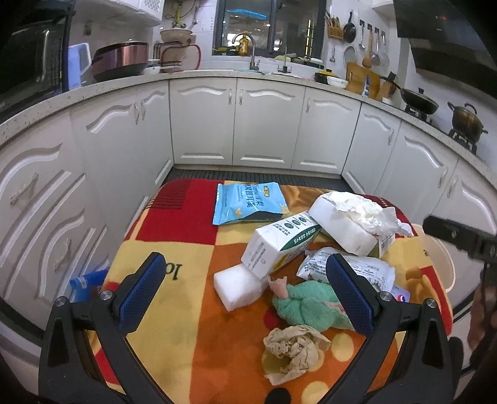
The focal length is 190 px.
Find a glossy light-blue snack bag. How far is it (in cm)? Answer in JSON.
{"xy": [254, 202], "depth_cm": 28.9}
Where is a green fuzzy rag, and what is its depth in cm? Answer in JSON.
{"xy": [304, 307], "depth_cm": 16.1}
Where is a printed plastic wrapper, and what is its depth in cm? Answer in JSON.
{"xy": [375, 269], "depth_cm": 16.7}
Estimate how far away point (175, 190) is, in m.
0.365
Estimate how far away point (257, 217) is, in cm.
29.4
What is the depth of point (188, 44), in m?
1.206
